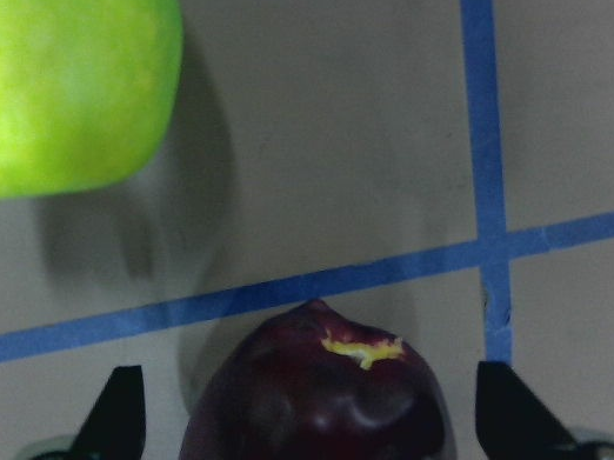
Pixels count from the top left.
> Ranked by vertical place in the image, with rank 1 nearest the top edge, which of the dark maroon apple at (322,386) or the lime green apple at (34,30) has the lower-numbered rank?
The lime green apple
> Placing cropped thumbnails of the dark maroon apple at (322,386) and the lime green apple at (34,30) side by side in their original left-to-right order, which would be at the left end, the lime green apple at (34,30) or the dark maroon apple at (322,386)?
The lime green apple
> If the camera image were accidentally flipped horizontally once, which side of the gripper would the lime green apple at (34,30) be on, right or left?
Right
